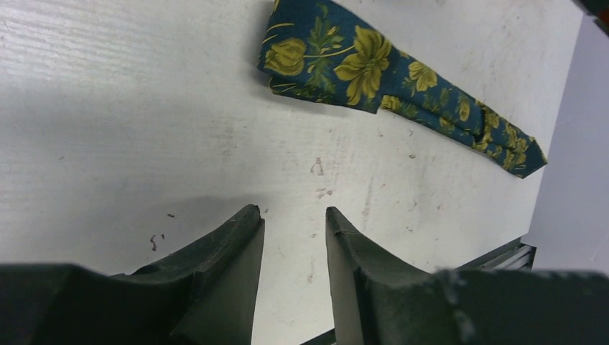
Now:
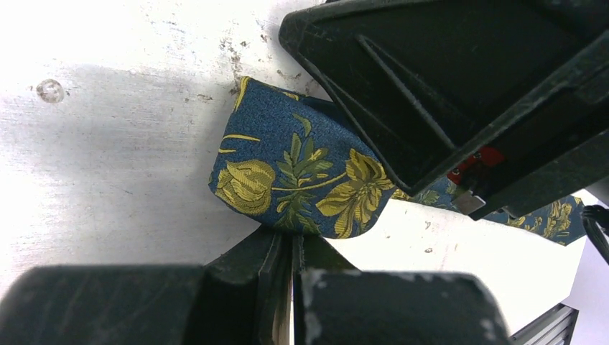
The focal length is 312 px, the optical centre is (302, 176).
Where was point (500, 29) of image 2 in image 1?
out of view
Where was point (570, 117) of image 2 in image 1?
out of view
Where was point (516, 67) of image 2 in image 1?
out of view
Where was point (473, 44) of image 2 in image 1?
out of view
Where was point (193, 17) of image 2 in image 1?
out of view
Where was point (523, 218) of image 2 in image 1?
[486, 144]
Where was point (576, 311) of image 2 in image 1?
[534, 248]
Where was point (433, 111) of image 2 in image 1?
out of view
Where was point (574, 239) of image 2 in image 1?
[530, 172]
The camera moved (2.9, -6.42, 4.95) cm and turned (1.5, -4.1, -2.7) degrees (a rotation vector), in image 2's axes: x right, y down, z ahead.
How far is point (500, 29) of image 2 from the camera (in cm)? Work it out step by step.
Same point in image 1: out of view, so can't triangulate
Depth by eye: about 7.7 cm
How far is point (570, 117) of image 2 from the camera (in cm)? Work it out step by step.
Same point in image 1: out of view, so can't triangulate
Depth by eye: about 7.9 cm
